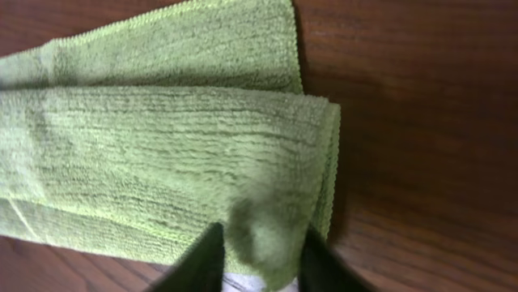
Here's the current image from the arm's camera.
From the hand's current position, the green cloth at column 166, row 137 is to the left.
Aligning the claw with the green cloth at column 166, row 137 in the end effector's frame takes 0.038 m to the left and 0.028 m up.
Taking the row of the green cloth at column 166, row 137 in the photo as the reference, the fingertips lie below it.
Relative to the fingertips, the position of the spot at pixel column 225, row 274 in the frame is lower.
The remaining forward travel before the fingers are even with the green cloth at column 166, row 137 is 0.029 m.
